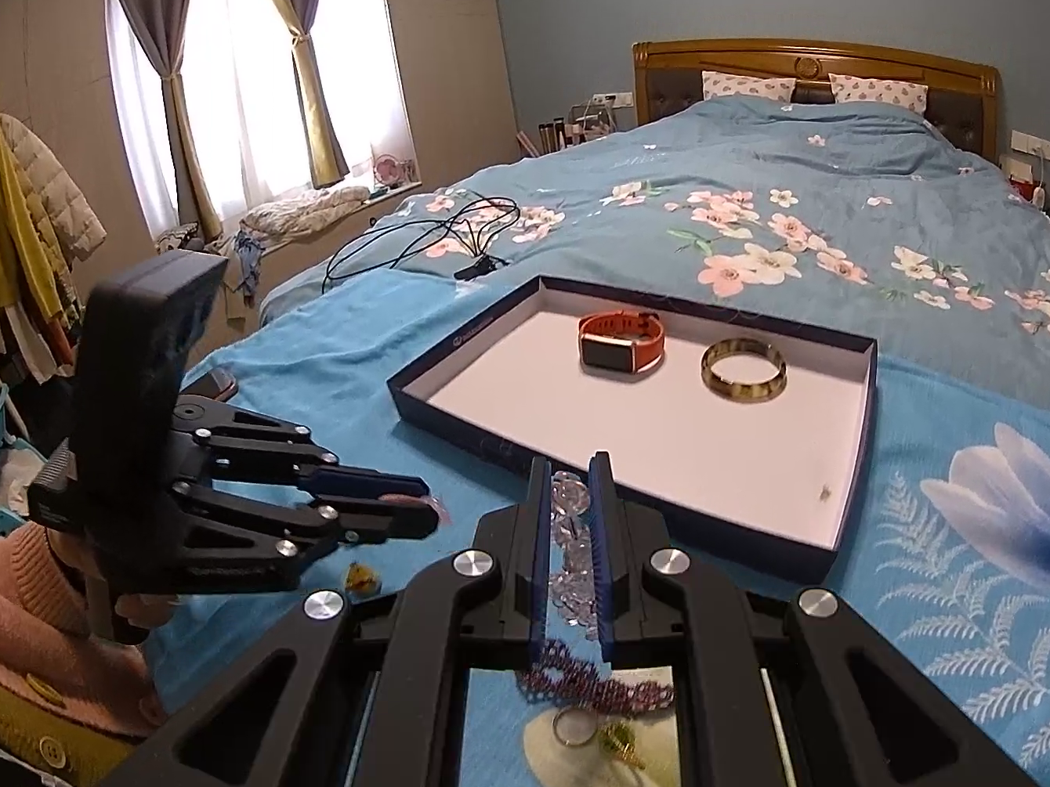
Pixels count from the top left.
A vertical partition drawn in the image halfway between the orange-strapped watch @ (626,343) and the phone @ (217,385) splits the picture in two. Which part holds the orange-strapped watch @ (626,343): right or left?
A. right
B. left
A.
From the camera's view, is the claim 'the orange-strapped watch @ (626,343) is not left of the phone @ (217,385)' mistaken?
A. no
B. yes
A.
